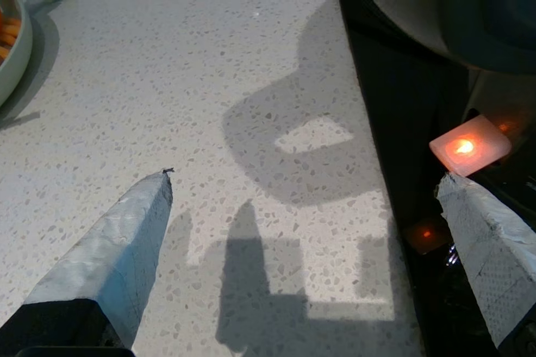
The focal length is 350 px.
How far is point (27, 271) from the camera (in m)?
0.198
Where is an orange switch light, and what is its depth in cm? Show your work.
Pixel: (474, 144)
Endpoints: (459, 125), (482, 167)
Apparent size = √((482 - 459)² + (167 - 125)²) = 48 px
True size ≈ 1.7 cm
Depth = focal length × true size / apparent size = 350 × 1.7 / 48 = 12.4 cm
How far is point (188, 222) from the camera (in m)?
0.192
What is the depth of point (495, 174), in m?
0.136
